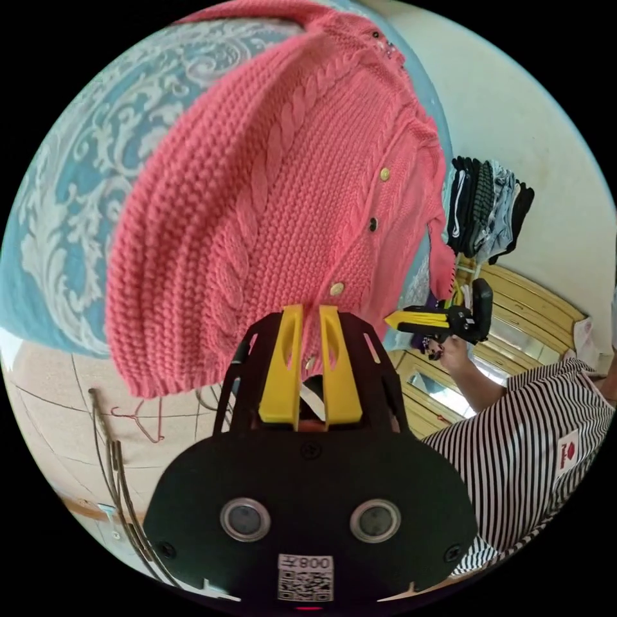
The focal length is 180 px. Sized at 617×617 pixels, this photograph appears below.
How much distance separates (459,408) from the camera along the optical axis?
1127 millimetres

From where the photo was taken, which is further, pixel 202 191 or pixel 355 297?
pixel 355 297

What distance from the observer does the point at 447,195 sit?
1.501ft

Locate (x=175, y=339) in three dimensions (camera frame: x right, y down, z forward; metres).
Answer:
(-0.090, 0.017, 0.099)

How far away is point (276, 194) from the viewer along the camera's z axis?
11.7 centimetres

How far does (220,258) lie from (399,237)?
0.939ft

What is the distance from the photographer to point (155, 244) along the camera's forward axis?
71 millimetres

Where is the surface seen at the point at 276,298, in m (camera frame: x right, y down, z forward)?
(-0.030, -0.014, 0.153)

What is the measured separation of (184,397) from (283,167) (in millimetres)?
924

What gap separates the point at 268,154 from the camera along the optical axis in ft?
0.306

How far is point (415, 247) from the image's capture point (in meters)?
0.337

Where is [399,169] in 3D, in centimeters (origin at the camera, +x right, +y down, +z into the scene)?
(12.7, -20.9, 19.4)

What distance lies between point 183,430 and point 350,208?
116.9 cm

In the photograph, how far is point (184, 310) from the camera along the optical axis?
0.100 m

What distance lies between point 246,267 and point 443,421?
1.838 meters

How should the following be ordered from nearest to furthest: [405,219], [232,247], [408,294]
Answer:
1. [232,247]
2. [405,219]
3. [408,294]

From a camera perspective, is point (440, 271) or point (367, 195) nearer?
point (367, 195)

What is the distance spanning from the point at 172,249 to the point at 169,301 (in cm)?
3.2

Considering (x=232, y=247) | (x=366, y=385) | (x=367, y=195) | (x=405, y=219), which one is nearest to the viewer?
(x=366, y=385)

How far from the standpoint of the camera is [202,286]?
10.6 cm

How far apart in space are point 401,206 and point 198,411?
3.565ft

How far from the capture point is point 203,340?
117mm
